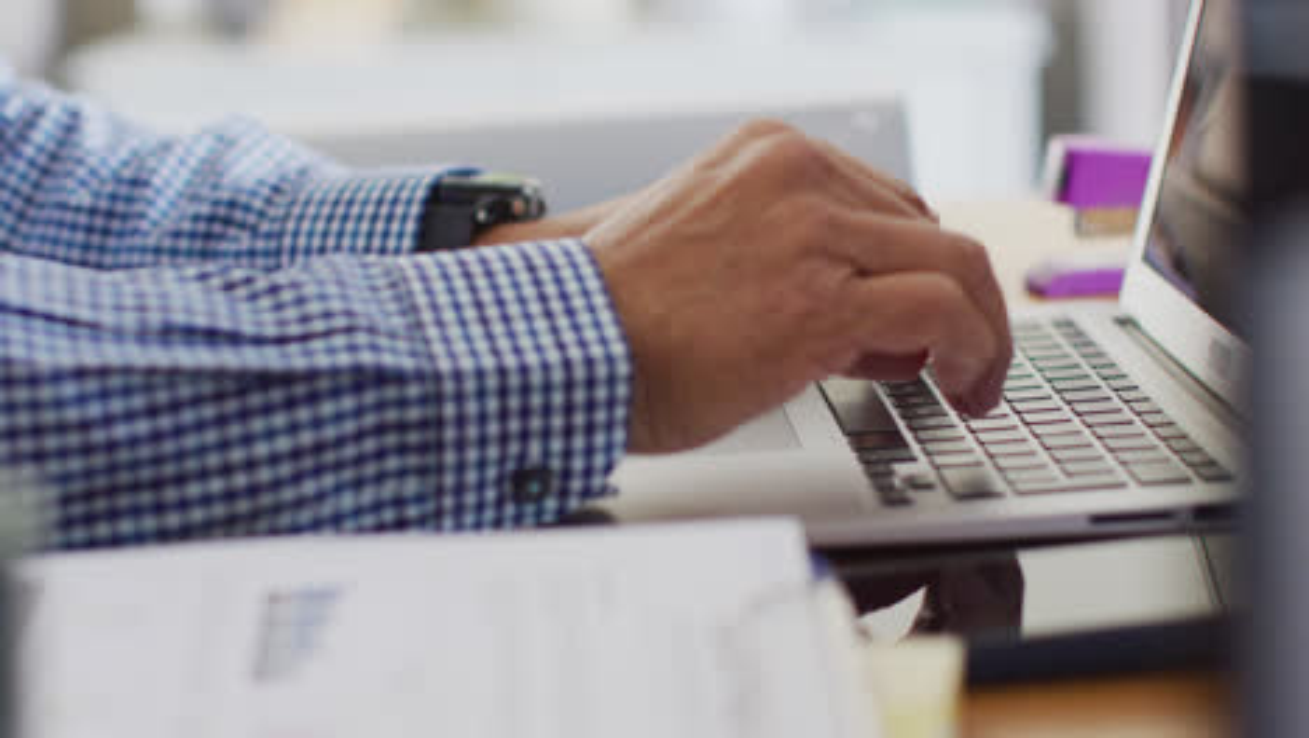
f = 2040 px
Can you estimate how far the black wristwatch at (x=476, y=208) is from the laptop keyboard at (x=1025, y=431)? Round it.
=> 21 centimeters.
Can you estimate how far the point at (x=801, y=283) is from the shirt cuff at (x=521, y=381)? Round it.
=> 8 centimeters.
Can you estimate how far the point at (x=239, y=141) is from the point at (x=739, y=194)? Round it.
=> 25 centimeters.
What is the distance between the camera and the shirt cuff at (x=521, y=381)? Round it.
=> 51 centimeters.
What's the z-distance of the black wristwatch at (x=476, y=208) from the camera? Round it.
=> 68 centimeters.
